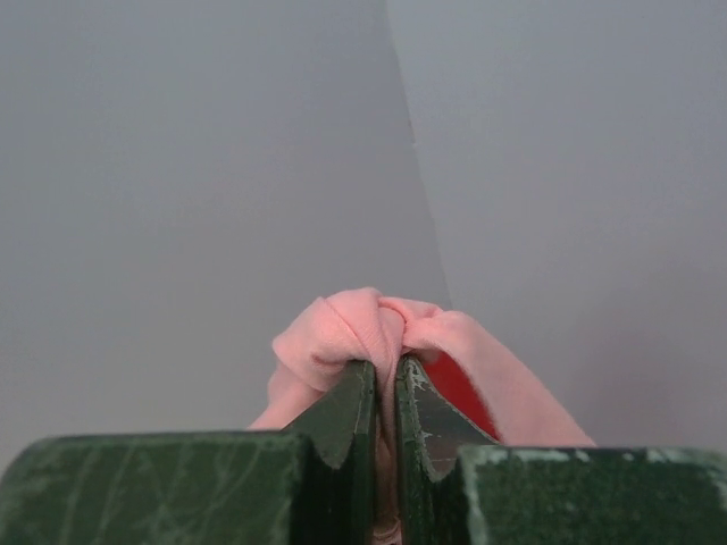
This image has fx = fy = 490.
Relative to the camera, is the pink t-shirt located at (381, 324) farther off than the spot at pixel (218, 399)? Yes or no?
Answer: No.
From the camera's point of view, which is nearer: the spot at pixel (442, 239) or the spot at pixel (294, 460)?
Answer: The spot at pixel (294, 460).
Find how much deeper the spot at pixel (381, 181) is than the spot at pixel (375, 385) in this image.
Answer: 27.4 centimeters.
